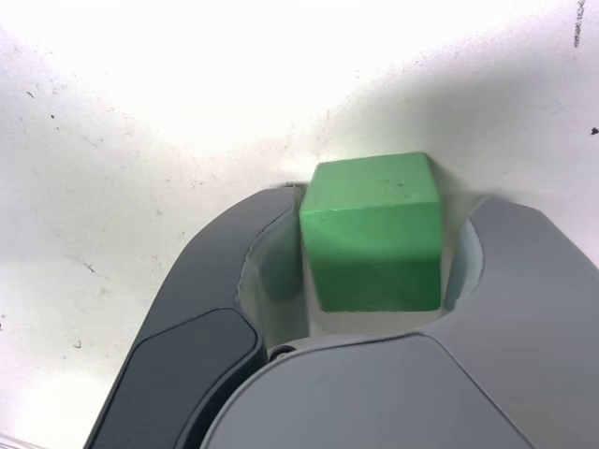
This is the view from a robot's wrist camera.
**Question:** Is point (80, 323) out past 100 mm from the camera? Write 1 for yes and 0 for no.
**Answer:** 1

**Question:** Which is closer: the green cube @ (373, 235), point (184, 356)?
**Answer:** point (184, 356)

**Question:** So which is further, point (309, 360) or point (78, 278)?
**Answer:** point (78, 278)

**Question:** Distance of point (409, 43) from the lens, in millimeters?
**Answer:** 114

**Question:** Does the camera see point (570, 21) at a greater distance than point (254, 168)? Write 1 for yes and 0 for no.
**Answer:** 0

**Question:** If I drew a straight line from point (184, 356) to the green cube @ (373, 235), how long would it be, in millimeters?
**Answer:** 60

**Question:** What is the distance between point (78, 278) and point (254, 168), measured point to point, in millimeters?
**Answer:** 130

